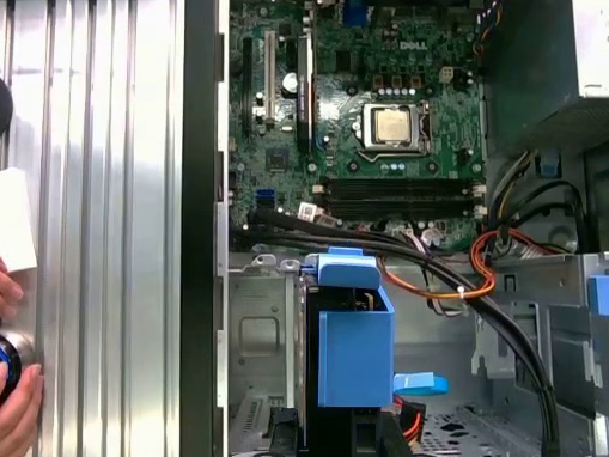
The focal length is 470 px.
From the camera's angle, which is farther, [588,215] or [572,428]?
[588,215]

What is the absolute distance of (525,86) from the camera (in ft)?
1.270

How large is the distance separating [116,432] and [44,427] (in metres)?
0.066

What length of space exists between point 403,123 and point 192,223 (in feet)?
0.826

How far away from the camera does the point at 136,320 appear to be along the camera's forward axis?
0.439 m

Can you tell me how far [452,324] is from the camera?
1.468 feet

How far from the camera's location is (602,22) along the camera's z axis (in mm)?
319

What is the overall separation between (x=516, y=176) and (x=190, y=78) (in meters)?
0.305

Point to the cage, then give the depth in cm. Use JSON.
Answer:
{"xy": [260, 333], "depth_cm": 43.8}

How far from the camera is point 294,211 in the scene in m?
0.439

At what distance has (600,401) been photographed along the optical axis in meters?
0.276

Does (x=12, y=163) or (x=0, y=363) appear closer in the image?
(x=0, y=363)

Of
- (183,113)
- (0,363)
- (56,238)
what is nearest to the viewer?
(183,113)

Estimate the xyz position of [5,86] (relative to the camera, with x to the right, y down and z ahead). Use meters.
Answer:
(-0.288, -0.137, 0.458)

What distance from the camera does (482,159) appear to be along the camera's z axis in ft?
1.484

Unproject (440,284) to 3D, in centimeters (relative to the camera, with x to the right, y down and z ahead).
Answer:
(11.2, 4.6, 38.6)

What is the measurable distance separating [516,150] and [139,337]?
1.281 ft

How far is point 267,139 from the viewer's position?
44.6 centimetres
